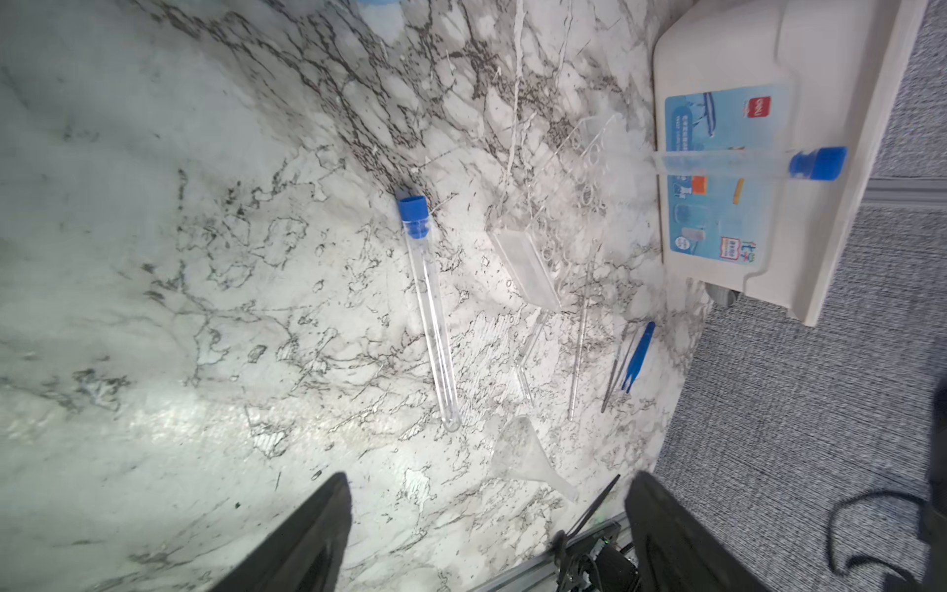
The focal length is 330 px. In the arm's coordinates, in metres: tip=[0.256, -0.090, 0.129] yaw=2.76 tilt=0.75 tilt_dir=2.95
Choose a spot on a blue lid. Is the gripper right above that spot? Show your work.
Blue lid: at (412, 206)
Spot straight below the gripper: (328, 345)
Offset right in the image ~ 0.052 m
Offset up in the image ~ 0.066 m
Image right, in the arm's axes = (cos(yaw), sin(yaw)) = (cos(2.76), sin(2.76)) = (-0.928, 0.372)
Image up, in the arm's axes = (-sin(yaw), cos(yaw)) = (-0.372, -0.928)
Move = offset right * image right + offset up * image up = 0.052 * (-0.928, 0.372) + 0.066 * (-0.372, -0.928) = (-0.073, -0.042) m
Target = tip + move = (0.256, -0.090) + (-0.073, -0.042) = (0.183, -0.132) m
Length of the move = sqrt((-0.073)**2 + (-0.042)**2) = 0.084 m
Lined up (within 0.02 m)? 0.084 >= 0.02, so no
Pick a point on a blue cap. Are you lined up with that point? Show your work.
Blue cap: at (820, 165)
Spot straight below the gripper: (328, 345)
Offset right in the image ~ 0.319 m
Offset up in the image ~ 0.090 m
Image right, in the arm's axes = (cos(yaw), sin(yaw)) = (cos(2.76), sin(2.76)) = (-0.928, 0.372)
Image up, in the arm's axes = (-sin(yaw), cos(yaw)) = (-0.372, -0.928)
Move = offset right * image right + offset up * image up = 0.319 * (-0.928, 0.372) + 0.090 * (-0.372, -0.928) = (-0.330, 0.035) m
Target = tip + move = (0.256, -0.090) + (-0.330, 0.035) = (-0.074, -0.055) m
Length of the move = sqrt((-0.330)**2 + 0.035**2) = 0.332 m
Lined up (within 0.02 m)? 0.332 >= 0.02, so no
